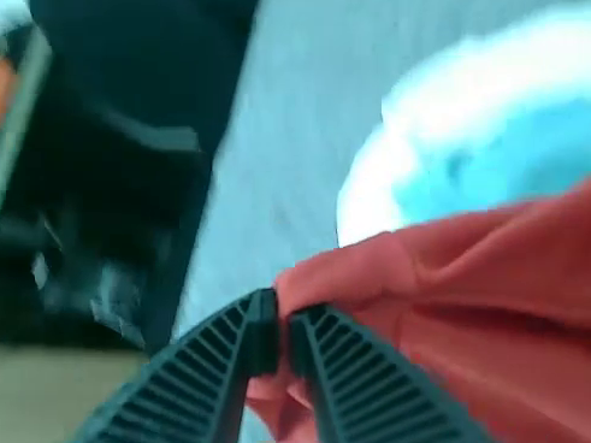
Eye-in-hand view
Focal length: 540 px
[request] farther from camera: the point at (157, 246) or the teal shirt @ (531, 155)?
[reply] The point at (157, 246)
[request] Tell me how far into the scene the point at (408, 153) sits, measured from the camera. Use meters.
[reply] Approx. 0.348 m
[request] Calculate the distance from the point at (408, 153) to the teal shirt @ (531, 155). Use meters.
[reply] Approx. 0.090 m
